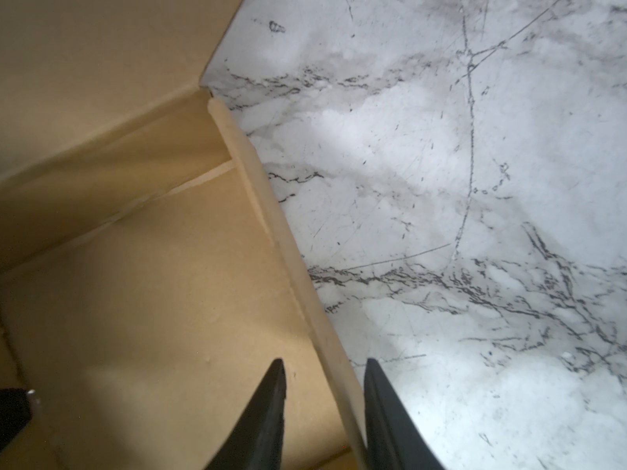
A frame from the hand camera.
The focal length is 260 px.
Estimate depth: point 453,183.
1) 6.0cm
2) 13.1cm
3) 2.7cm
2

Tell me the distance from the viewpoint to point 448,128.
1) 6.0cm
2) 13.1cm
2

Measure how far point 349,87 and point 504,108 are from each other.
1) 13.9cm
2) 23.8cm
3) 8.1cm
3

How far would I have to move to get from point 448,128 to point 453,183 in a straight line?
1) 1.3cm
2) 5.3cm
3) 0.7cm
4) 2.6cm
4

